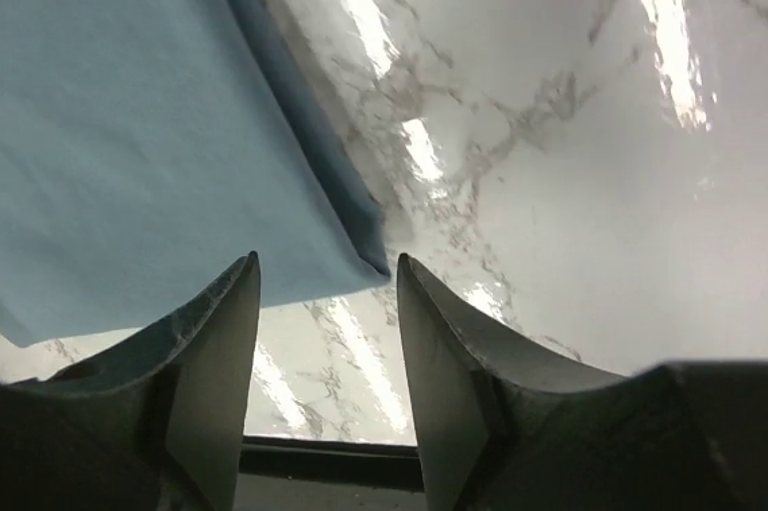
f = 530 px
Should the end effector go left or right so it's aligned with the cloth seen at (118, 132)? Format: JSON

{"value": "left"}

Going 9 cm along the direction the fingers point: short of the cloth still? Format: JSON

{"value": false}

